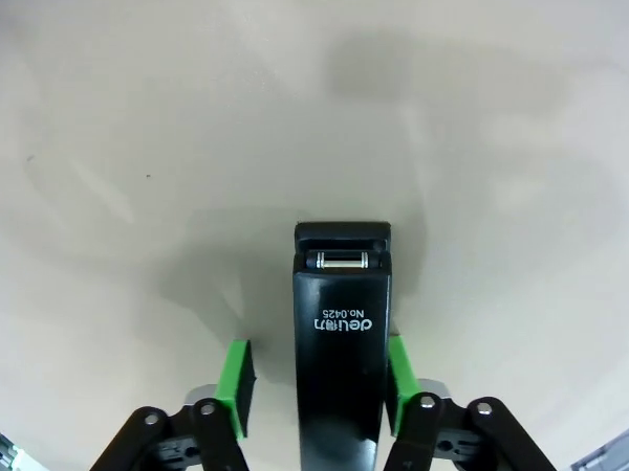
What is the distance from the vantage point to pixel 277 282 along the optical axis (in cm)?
13.9

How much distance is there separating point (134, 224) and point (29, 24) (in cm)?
9.3

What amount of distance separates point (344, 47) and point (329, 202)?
4.9 centimetres

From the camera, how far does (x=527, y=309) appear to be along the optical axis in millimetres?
137

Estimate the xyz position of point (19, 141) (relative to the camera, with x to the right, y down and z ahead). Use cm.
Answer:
(-12.1, -4.0, 11.9)

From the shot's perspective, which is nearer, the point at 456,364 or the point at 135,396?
the point at 456,364

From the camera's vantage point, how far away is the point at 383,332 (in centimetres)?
10.0

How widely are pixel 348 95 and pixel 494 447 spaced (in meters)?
0.107

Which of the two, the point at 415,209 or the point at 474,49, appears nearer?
the point at 474,49

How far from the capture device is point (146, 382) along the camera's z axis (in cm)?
17.3

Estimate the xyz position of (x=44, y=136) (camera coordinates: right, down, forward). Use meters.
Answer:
(-0.104, -0.039, 0.118)

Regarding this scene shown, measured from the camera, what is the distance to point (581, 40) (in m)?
0.090

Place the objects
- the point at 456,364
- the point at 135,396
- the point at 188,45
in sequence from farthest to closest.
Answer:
1. the point at 135,396
2. the point at 456,364
3. the point at 188,45

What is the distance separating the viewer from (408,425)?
8.9cm

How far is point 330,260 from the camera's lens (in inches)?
4.00

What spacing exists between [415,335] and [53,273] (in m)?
0.163

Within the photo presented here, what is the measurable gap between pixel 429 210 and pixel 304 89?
5.6 cm

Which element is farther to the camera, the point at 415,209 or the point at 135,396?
the point at 135,396

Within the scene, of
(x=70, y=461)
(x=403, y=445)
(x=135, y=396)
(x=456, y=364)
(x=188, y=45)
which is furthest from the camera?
(x=70, y=461)

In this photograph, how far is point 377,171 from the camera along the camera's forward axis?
11.7cm

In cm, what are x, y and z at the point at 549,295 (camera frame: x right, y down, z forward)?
(9.6, 2.4, 13.3)

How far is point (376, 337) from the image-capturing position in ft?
0.329

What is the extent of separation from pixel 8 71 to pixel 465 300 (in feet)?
0.670
